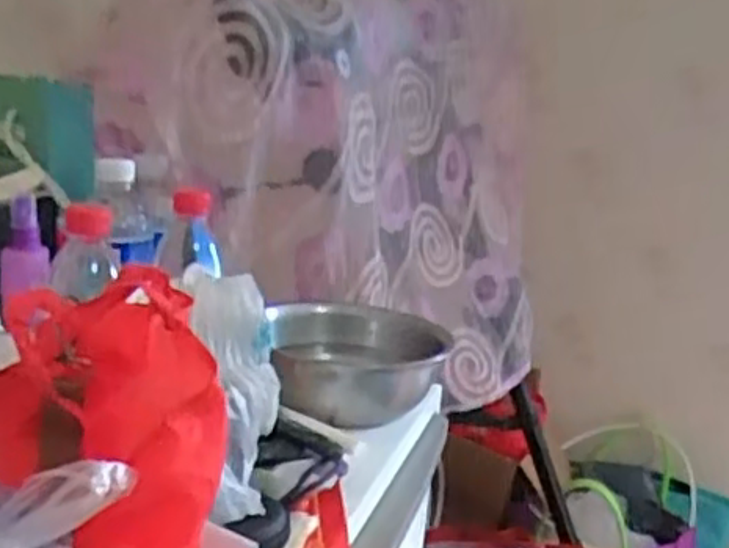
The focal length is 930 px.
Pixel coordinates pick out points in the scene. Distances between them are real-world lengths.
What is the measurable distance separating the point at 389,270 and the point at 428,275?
0.114m

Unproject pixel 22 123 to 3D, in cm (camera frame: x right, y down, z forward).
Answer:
(-29.2, -12.7, 80.4)

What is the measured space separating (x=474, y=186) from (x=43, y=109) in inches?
26.39

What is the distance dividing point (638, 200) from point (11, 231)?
1.315 m

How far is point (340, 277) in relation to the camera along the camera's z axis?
3.235 feet

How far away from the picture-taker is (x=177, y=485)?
1.387ft

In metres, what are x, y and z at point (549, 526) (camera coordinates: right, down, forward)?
(0.333, 0.455, 1.647)

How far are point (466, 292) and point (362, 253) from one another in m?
0.285

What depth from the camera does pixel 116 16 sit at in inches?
35.82

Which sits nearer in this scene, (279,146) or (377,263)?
(279,146)

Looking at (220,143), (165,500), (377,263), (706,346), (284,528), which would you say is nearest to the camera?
(165,500)

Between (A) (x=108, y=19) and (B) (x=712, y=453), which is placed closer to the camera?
(A) (x=108, y=19)

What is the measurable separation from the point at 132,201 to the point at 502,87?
29.80 inches

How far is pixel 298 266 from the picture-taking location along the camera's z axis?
37.84 inches

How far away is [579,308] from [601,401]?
20.8cm

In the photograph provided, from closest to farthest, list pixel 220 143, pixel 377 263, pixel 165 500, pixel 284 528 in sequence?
1. pixel 165 500
2. pixel 284 528
3. pixel 220 143
4. pixel 377 263

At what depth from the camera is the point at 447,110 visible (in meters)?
1.196

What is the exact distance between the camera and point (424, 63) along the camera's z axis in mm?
1108

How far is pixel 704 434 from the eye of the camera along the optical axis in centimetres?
191.1

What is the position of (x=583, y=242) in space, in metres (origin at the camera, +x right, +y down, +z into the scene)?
(0.404, -0.055, 1.736)

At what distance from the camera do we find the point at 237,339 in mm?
592

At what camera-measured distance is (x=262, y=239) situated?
0.957 m

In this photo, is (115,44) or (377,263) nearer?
(115,44)
